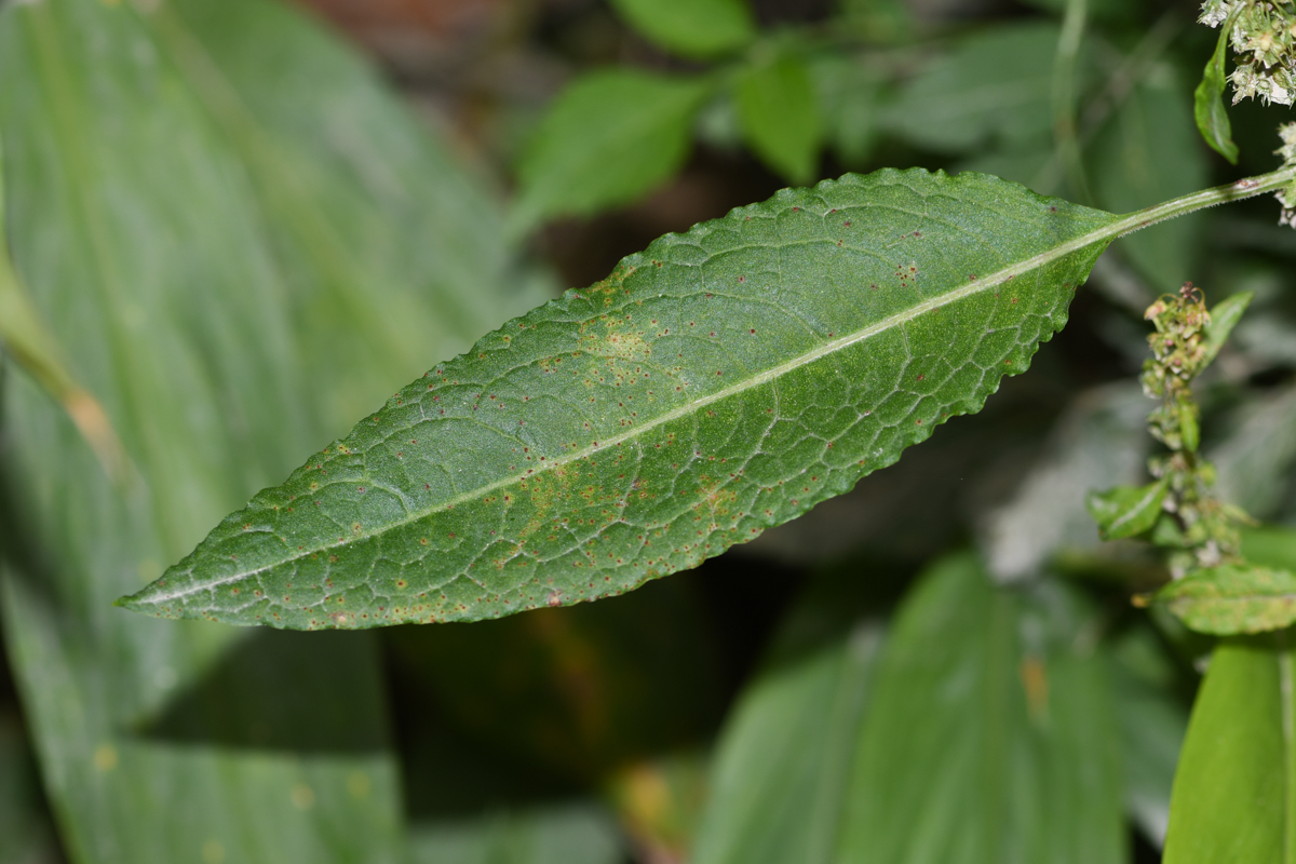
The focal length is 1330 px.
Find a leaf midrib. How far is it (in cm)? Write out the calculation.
Position in the image: (701, 401)
Edge pixels: (157, 603), (1121, 221)
Size in the image = sqrt((1121 - 157)^2 + (603 - 221)^2) = 1037 px
True size: about 9.5 cm
Distance = focal length * true size / size in the image = 1330 * 9.5 / 1037 = 12.2 cm
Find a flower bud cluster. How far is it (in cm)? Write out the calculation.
Position in the image: (1180, 433)
Edge pixels: (1171, 296), (1197, 567)
Size in the image = sqrt((1197 - 1171)^2 + (567 - 296)^2) = 272 px
True size: about 2.7 cm
Distance = focal length * true size / size in the image = 1330 * 2.7 / 272 = 13.2 cm
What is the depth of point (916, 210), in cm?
12.4
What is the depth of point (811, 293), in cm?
12.2
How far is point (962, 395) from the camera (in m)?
0.121
